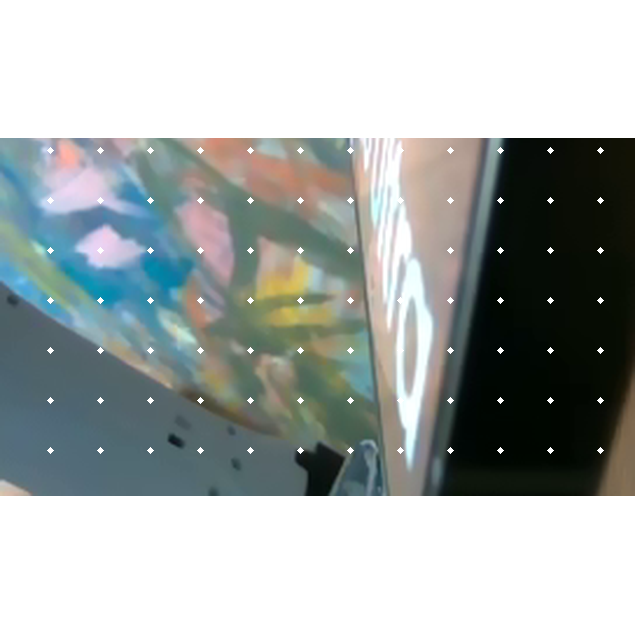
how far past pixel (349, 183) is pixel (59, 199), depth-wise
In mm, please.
around 256 mm
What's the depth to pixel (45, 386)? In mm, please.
around 311 mm
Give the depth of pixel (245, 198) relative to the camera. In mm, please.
around 1118 mm
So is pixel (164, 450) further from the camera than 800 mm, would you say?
nope
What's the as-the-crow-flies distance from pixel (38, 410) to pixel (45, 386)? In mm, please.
around 9 mm
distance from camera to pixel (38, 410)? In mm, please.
around 309 mm
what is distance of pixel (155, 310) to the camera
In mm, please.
around 1471 mm
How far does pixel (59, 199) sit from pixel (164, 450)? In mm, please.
around 1045 mm
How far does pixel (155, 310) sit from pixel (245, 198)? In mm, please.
around 435 mm
